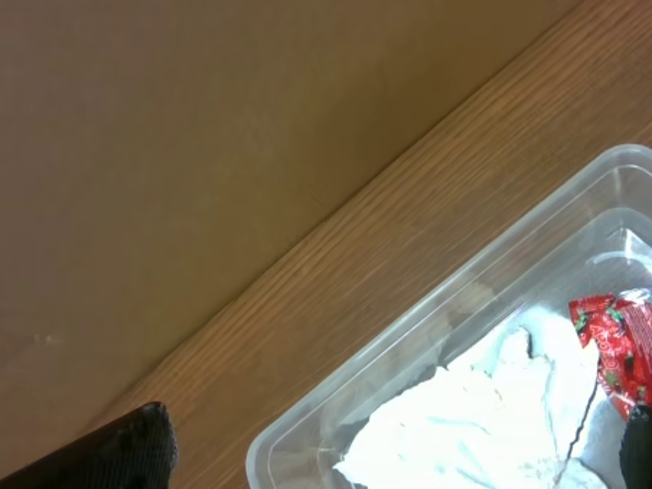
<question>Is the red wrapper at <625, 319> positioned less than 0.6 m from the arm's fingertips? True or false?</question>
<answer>true</answer>
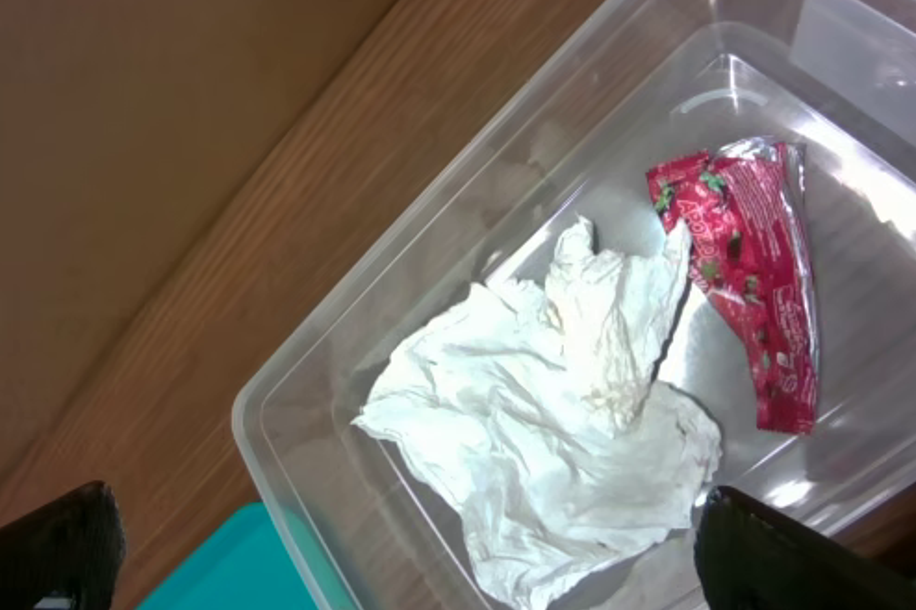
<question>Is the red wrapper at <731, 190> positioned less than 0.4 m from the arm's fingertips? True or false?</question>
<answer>true</answer>
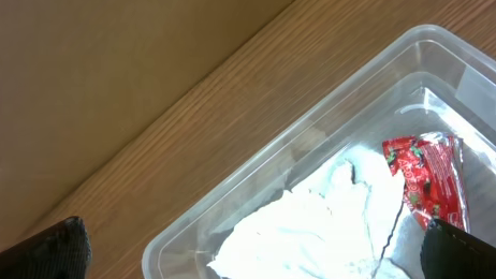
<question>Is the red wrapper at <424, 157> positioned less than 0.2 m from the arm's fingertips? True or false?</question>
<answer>false</answer>
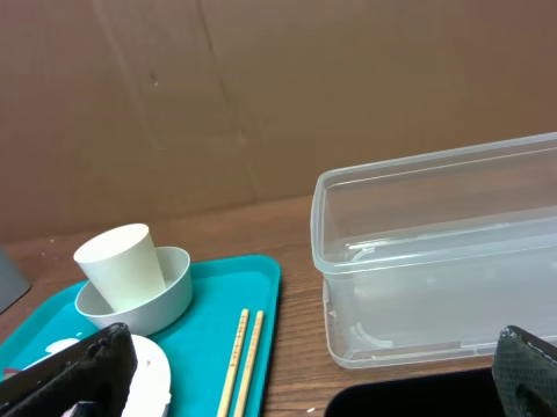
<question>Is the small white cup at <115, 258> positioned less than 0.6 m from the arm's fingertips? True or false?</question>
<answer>true</answer>
